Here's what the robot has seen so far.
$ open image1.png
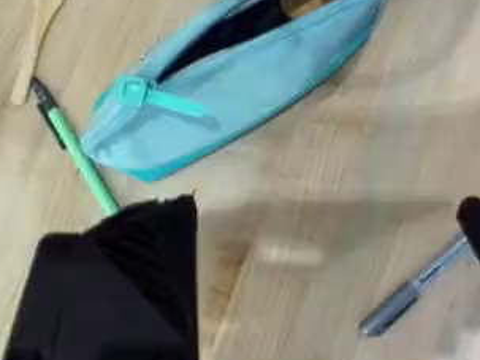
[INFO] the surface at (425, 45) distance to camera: 42.0 centimetres
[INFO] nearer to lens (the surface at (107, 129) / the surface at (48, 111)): the surface at (107, 129)
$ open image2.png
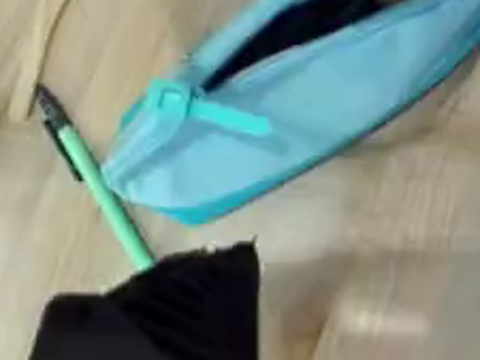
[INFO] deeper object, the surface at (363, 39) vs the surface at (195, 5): the surface at (195, 5)
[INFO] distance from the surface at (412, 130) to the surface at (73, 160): 19.3 centimetres
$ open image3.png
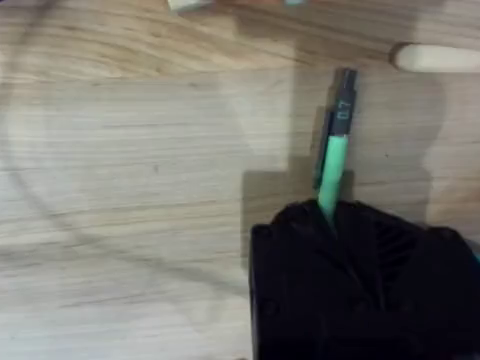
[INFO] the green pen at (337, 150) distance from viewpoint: 18.7 centimetres
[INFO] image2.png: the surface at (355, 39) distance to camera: 34.0 centimetres
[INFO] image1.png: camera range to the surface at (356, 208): 41.1 centimetres
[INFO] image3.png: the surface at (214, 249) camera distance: 21.9 centimetres
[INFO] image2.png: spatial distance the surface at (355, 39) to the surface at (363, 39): 0.4 centimetres
